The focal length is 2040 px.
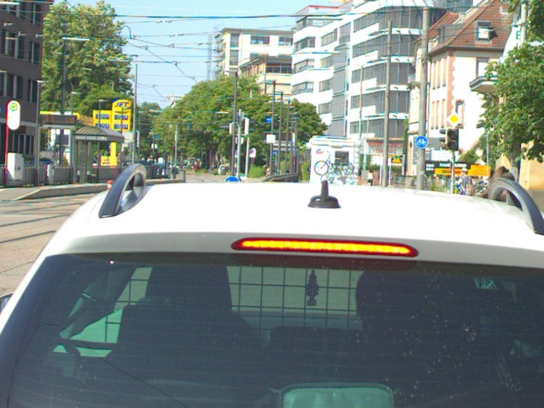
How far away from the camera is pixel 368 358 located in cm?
379

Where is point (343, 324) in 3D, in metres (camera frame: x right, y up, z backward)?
(0.13, -0.21, -3.65)

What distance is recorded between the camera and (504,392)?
3779mm

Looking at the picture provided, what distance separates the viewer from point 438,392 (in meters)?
3.85

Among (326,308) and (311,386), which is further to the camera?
(311,386)

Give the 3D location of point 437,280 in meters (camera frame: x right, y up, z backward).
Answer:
(0.32, -0.15, -3.90)

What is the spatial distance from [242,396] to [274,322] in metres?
0.28

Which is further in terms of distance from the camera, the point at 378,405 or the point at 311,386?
the point at 311,386

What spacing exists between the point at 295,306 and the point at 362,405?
25cm

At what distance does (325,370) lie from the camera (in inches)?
157

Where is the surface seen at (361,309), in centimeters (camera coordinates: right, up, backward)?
(16, -19, -371)

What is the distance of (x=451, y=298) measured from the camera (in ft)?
13.0

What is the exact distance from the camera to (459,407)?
371 centimetres

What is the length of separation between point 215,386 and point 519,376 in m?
0.55

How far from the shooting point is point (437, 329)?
390 cm

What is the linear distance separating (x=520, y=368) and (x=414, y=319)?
238mm

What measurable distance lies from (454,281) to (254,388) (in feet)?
1.46

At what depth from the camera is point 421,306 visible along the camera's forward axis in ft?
12.9

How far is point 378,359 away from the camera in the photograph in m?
3.74

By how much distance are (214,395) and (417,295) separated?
1.42 ft
